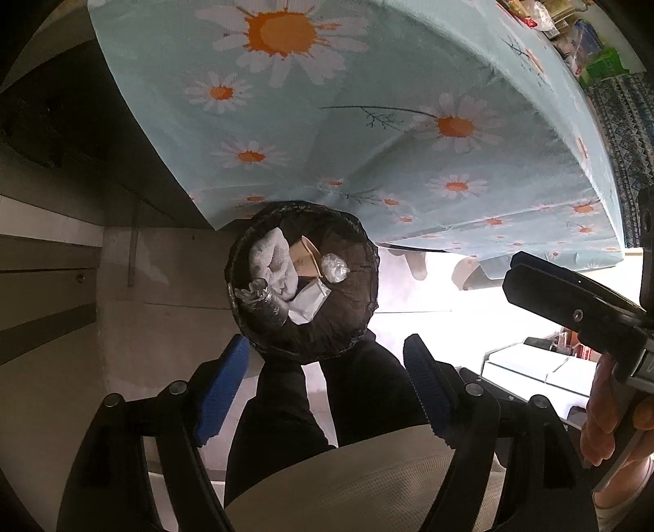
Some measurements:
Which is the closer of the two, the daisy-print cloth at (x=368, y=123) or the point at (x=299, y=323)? the daisy-print cloth at (x=368, y=123)
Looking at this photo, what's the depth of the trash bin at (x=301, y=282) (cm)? 45.2 cm
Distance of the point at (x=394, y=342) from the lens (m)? 1.072 m
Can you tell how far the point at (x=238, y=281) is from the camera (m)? 0.358 m
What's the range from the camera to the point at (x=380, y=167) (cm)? 19.5 cm
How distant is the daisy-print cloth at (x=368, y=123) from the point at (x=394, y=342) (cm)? 105.7 cm
